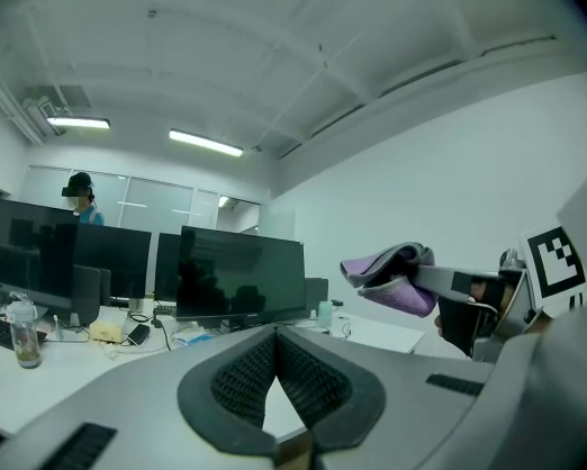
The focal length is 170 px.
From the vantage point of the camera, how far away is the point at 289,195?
3366 mm

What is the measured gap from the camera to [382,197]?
1.894 m

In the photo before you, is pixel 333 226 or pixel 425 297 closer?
pixel 425 297

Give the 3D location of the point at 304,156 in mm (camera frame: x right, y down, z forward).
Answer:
(239, -1628, 3403)

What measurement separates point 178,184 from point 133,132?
149.8cm

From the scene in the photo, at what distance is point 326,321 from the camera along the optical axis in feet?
2.985

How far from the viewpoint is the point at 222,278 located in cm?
65.2

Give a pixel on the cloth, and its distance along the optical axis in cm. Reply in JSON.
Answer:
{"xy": [396, 279], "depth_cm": 19.3}

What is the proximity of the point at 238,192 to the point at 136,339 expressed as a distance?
3392 millimetres

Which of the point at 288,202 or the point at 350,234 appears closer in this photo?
the point at 350,234

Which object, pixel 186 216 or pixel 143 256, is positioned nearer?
pixel 143 256

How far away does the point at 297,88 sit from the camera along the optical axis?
227.1 cm

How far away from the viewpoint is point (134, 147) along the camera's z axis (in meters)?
2.252

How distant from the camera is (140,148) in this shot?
2320 millimetres

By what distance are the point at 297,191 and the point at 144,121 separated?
3.433 m

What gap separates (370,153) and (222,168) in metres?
2.807

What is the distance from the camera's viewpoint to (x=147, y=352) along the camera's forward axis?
39.2cm

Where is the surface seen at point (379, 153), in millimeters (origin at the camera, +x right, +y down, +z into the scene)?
(1118, -1053, 2006)
